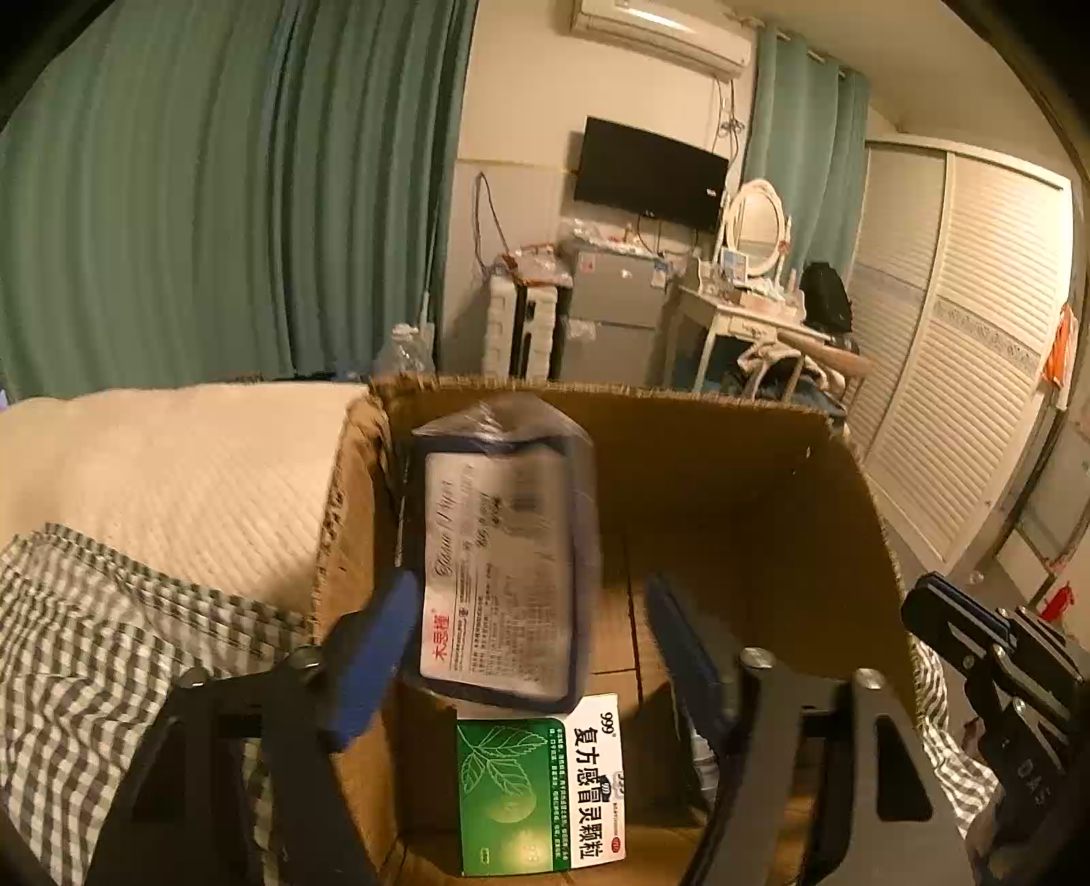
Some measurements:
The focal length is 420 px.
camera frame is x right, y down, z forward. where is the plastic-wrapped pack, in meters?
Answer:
(-0.011, 0.033, 0.171)
